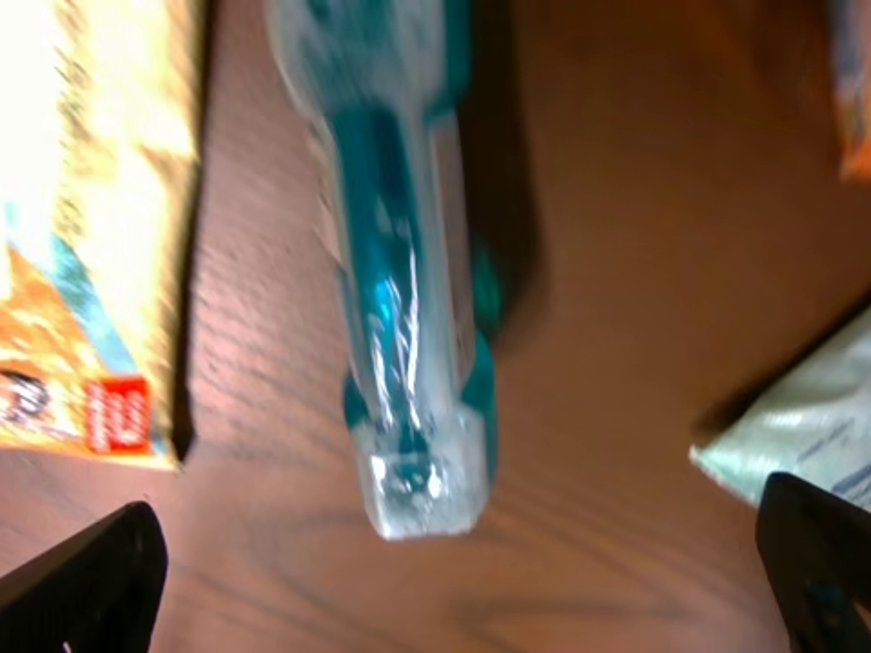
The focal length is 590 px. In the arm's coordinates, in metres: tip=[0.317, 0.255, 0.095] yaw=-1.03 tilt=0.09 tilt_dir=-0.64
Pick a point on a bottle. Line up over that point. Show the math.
Bottle: at (369, 53)
Going straight down, the gripper lands at: (430, 426)
Offset right in the image ≈ -0.010 m
Offset up in the image ≈ 0.073 m
Image right, in the arm's axes = (cos(yaw), sin(yaw)) = (cos(-1.03), sin(-1.03)) = (0.515, -0.857)
Image up, in the arm's axes = (-sin(yaw), cos(yaw)) = (0.857, 0.515)
Move = offset right · image right + offset up · image up = -0.010 · (0.515, -0.857) + 0.073 · (0.857, 0.515) = (0.057, 0.046) m
Goal = tip + move = (0.317, 0.255) + (0.057, 0.046) = (0.374, 0.301) m
Distance to move = √(0.057² + 0.046²) = 0.073 m
Lined up already (within 0.02 m)? 0.073 ≥ 0.02, so no
